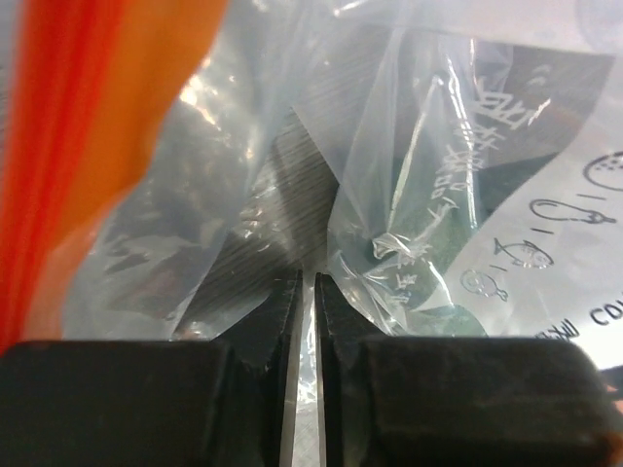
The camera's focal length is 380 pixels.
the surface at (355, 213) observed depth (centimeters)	15
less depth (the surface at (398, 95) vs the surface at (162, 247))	surface at (162, 247)
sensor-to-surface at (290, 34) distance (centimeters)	11
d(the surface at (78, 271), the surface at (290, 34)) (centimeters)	9
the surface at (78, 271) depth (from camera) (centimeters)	10
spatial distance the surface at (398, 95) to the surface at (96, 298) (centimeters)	12
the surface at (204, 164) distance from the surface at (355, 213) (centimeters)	6
